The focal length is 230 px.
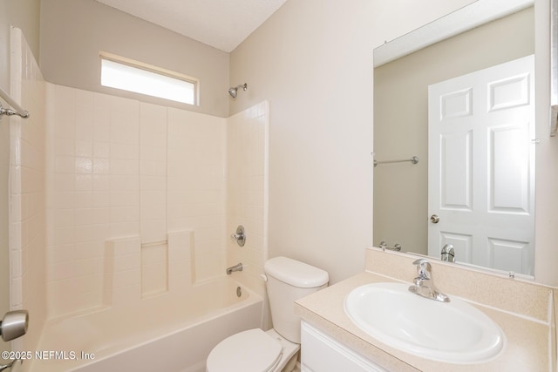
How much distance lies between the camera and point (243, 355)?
1206mm

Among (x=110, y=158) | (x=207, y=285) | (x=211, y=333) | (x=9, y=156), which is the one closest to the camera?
(x=9, y=156)

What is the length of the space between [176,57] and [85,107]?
0.89m

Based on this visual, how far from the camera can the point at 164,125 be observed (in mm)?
2062

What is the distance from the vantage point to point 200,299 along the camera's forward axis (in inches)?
85.1

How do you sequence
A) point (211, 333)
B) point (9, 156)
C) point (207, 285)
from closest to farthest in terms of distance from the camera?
point (9, 156), point (211, 333), point (207, 285)

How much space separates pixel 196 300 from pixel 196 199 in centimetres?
93

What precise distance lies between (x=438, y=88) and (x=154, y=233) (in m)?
2.21

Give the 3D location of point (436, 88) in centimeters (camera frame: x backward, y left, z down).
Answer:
(-105, -71, -44)

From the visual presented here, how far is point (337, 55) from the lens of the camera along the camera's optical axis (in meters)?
1.36

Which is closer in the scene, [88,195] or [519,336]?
[519,336]

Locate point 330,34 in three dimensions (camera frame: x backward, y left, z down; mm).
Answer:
(-1394, -312, -914)

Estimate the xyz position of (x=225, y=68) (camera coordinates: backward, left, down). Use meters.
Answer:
(-2.46, 0.57, -1.25)

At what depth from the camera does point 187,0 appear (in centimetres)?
174

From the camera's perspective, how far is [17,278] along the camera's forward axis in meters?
1.10

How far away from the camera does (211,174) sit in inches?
92.4

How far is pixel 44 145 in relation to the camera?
5.12 ft

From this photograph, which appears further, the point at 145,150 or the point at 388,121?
the point at 145,150

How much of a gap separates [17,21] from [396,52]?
6.17 feet

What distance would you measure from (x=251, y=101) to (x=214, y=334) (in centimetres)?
188

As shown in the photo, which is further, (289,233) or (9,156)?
(289,233)

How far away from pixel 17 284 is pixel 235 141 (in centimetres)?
169

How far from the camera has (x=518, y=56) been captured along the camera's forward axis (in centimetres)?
83
